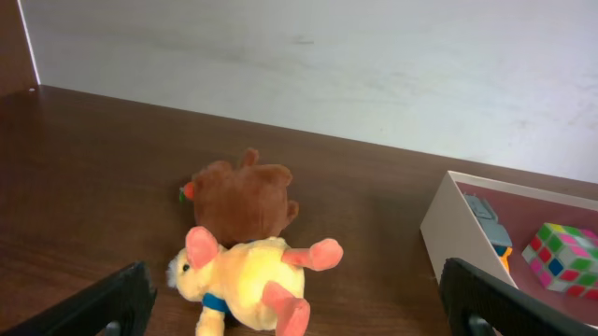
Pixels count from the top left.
**Question:** How should the brown plush seen at (x=244, y=208) be displaced, using the camera's left/right, up/down and forward/back directions, so that it sits where the yellow plush seen at (x=246, y=280) is?
**Answer:** Right by 14 mm, down by 43 mm and back by 70 mm.

**Question:** How should the gripper move laterally to line up with the cube seen at (x=559, y=253): to the right or to the left?
**Answer:** Right.

**Question:** With respect to the camera, is the yellow plush seen at (x=246, y=280) moved farther or closer when it's brought to the cube seen at (x=559, y=253)?
**Answer:** Farther.

